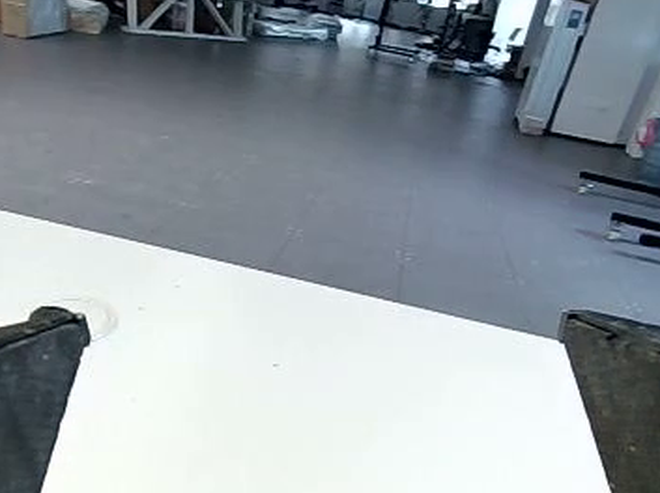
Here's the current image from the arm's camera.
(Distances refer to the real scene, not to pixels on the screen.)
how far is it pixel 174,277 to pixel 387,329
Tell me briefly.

Roughly 16.9 cm.

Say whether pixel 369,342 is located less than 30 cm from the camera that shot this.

No

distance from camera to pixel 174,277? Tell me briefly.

Somewhere near 43.7 cm.

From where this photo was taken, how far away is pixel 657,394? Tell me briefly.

Depth: 7.3 cm.

